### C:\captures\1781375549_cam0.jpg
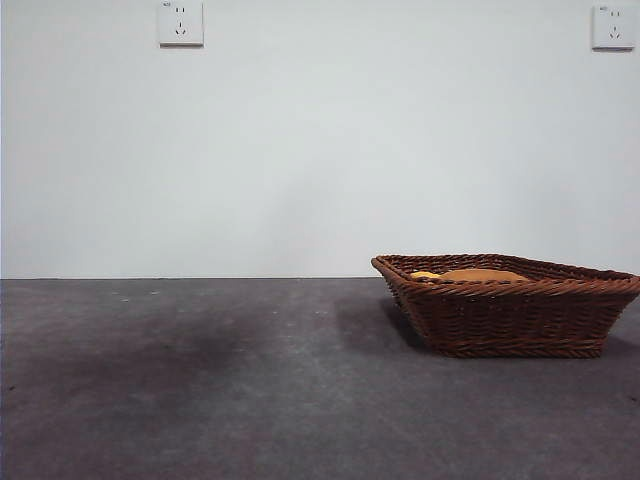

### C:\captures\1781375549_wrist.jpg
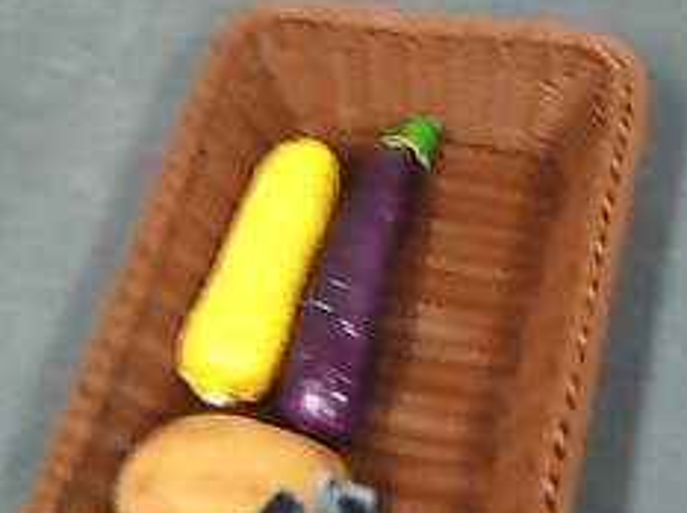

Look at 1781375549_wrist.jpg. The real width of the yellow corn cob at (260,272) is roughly 4cm.
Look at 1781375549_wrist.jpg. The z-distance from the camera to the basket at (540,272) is 57cm.
